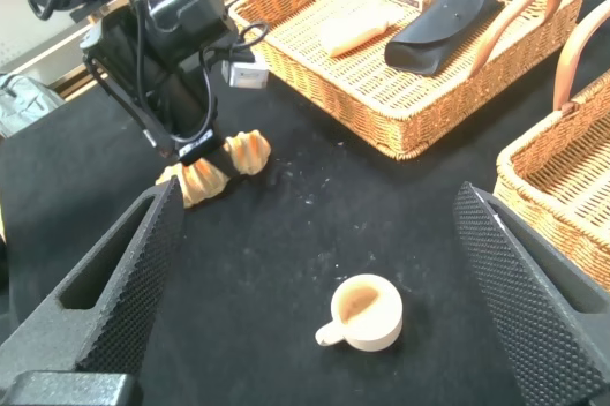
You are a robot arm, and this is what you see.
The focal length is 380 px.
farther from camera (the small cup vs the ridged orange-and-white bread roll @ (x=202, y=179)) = ridged orange-and-white bread roll
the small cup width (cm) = 5.6
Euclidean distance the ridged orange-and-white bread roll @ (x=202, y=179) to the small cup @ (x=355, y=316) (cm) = 23.6
